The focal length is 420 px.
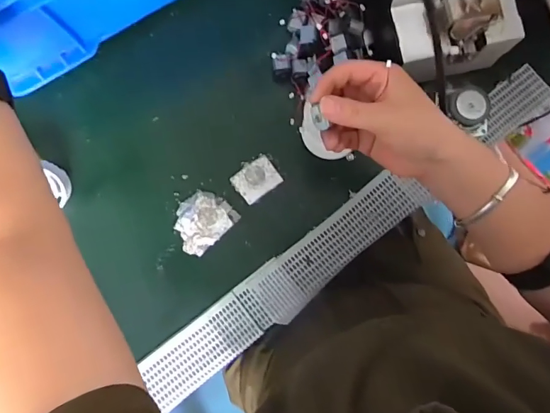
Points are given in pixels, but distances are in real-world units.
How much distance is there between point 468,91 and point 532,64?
0.319 ft

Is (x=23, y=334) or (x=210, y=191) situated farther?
(x=210, y=191)

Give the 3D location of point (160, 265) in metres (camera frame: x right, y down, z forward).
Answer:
(-0.121, 0.062, 0.458)

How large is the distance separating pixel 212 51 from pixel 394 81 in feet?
0.790

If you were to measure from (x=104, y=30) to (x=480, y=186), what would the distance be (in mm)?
396

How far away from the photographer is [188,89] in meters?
0.467

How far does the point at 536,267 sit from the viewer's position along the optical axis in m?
0.328

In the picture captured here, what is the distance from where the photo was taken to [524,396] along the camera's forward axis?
239 mm

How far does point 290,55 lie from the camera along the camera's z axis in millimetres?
460

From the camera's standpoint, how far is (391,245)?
23.09 inches

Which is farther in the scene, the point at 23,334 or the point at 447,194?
the point at 447,194

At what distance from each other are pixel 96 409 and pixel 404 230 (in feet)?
1.564

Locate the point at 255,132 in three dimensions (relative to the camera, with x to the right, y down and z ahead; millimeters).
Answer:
(-21, -81, 463)

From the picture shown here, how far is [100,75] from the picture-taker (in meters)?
0.476

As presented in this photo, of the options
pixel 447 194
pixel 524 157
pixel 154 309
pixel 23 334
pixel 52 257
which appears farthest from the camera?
pixel 524 157

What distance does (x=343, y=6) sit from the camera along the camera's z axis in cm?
44.3

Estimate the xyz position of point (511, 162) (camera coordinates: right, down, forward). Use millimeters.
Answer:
(491, -92, 842)

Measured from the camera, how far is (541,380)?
0.246m

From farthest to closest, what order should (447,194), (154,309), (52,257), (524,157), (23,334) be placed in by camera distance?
1. (524,157)
2. (154,309)
3. (447,194)
4. (52,257)
5. (23,334)

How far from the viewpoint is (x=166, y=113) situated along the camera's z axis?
1.536 feet

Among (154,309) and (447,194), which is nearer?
(447,194)

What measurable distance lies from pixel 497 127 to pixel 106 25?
439mm

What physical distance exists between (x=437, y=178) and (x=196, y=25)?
12.52 inches
